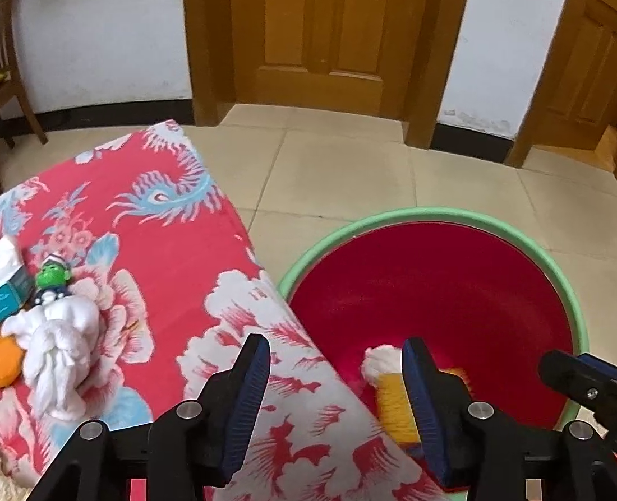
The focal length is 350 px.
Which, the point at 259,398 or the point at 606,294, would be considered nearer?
the point at 259,398

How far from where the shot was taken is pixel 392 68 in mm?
1288

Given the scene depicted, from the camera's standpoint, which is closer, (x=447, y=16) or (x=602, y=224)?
(x=447, y=16)

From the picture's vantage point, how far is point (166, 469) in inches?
2.25

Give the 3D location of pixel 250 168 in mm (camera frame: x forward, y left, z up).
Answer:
(1198, 208, 288)

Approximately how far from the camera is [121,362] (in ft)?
0.573

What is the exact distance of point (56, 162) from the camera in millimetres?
1265

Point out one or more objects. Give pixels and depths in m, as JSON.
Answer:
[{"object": "red flowered cloth", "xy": [167, 230], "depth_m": 0.243}]

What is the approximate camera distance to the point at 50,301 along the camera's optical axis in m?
0.185

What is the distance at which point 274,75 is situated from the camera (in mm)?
1384

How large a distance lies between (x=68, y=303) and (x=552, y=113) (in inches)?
75.33

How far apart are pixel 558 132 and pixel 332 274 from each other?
1.812 metres

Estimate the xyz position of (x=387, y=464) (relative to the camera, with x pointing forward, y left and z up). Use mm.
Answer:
(144, -37, -106)

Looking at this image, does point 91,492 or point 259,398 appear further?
point 259,398

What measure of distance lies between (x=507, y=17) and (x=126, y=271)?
51.31 inches

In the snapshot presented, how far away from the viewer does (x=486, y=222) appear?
0.277m

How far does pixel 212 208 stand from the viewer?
25.9 centimetres

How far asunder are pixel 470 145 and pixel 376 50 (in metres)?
0.560
